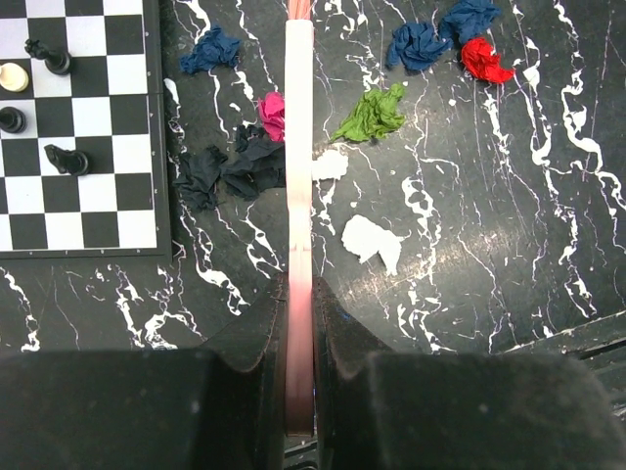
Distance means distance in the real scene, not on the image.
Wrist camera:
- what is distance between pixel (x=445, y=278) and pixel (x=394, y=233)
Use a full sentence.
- The 3D distance between pixel (x=445, y=278) and pixel (x=394, y=233) comes to 0.069 metres.
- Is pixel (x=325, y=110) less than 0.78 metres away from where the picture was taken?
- Yes.
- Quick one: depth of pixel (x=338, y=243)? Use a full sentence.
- From the look of it, pixel (x=338, y=243) is 0.384 metres from the camera.
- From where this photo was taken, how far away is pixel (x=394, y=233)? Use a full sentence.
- Seen from the camera, pixel (x=394, y=233) lies at a depth of 0.383 metres.
